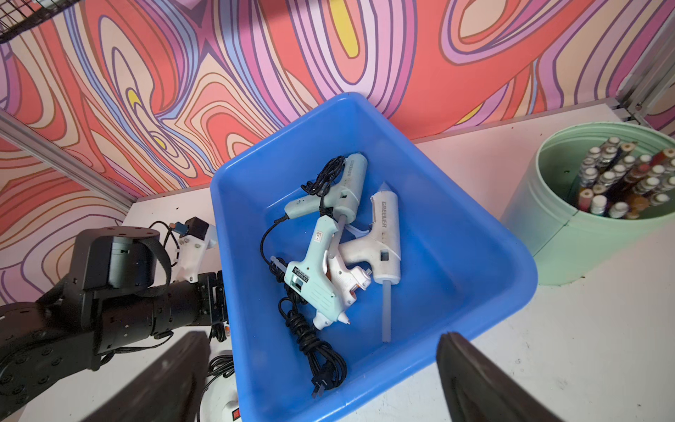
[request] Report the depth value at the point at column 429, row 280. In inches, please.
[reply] 14.3 in
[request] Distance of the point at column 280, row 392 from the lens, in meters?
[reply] 0.268 m
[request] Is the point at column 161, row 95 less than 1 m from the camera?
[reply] yes
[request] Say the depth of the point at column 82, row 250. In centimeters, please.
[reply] 22.6 cm
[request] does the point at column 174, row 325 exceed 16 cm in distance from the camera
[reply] yes
